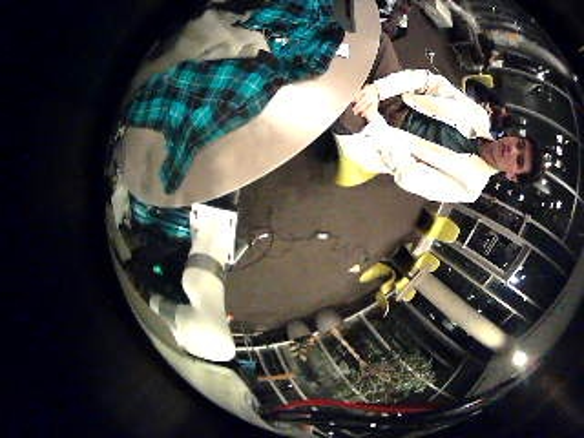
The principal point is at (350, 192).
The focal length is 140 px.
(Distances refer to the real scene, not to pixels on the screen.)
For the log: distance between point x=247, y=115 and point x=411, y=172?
52.7 centimeters

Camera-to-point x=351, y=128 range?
51.7 centimeters

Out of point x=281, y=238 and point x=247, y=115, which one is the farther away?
point x=281, y=238

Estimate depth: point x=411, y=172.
49.9 centimeters

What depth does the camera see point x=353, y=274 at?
203.8 centimeters

